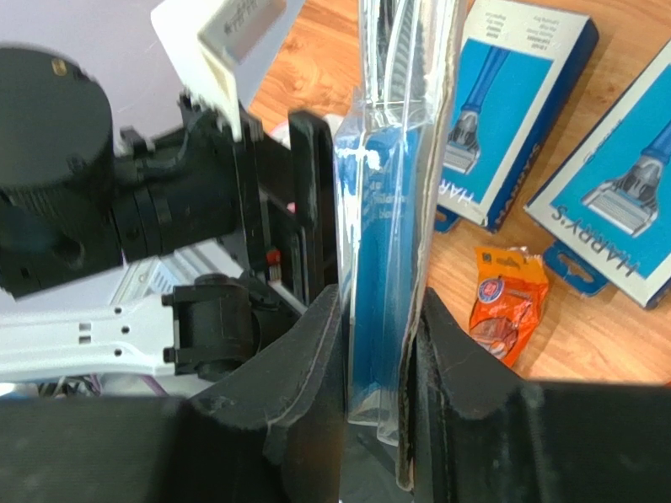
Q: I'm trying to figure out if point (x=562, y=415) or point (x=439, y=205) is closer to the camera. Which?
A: point (x=562, y=415)
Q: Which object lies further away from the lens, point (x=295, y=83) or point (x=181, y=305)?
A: point (x=295, y=83)
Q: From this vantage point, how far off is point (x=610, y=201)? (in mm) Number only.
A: 384
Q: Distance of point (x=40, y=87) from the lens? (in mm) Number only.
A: 191
